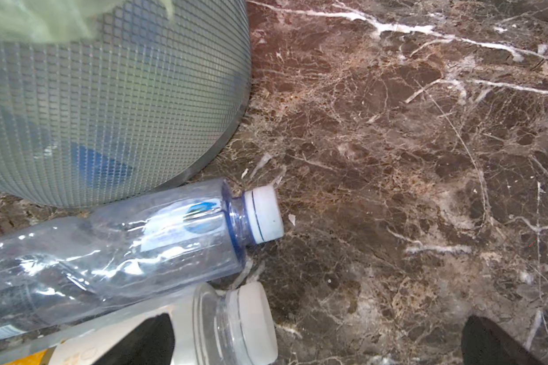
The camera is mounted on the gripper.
Query: Would the NumPy slice img[:, :img.shape[1] // 2] include the part of the bin near (77, 95)?
Result: yes
Query: Suppose a toy car drives from the bin near (77, 95) straight to the photo's right side. Does it have to cross the middle of the photo?
Result: yes
